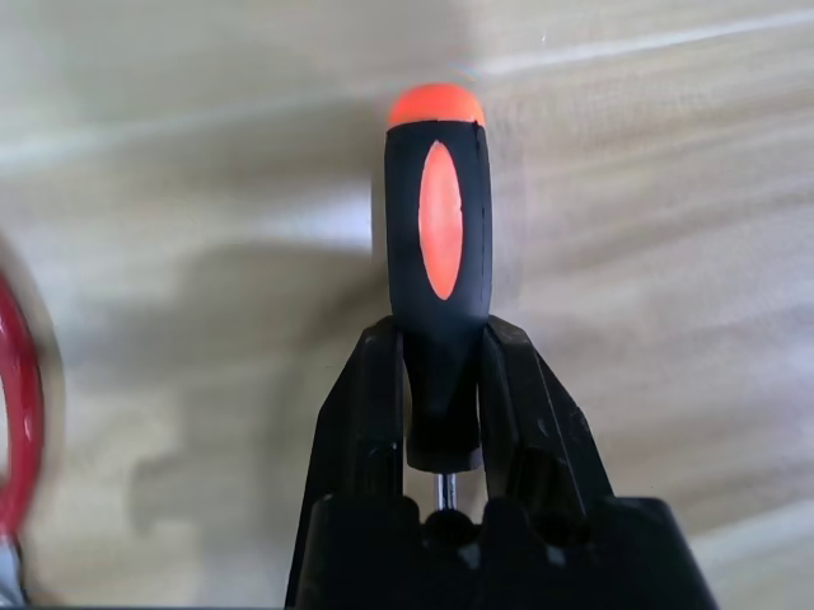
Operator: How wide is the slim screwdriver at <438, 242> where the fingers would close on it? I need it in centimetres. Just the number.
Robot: 2.2
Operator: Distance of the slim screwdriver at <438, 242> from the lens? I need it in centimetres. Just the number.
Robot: 10.4
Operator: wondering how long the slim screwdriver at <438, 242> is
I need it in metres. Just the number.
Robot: 0.085
